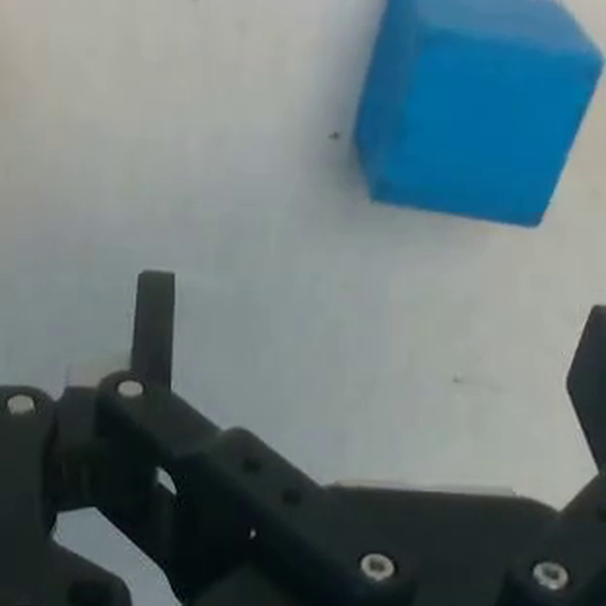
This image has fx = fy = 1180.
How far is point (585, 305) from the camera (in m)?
0.41
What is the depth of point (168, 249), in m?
0.39
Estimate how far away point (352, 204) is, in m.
0.38
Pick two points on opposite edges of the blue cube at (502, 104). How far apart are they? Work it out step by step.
True size ≈ 6.3 cm
Edge pixels: (368, 81), (580, 118)
Size in the image = √((580 − 368)² + (118 − 81)²) = 215 px
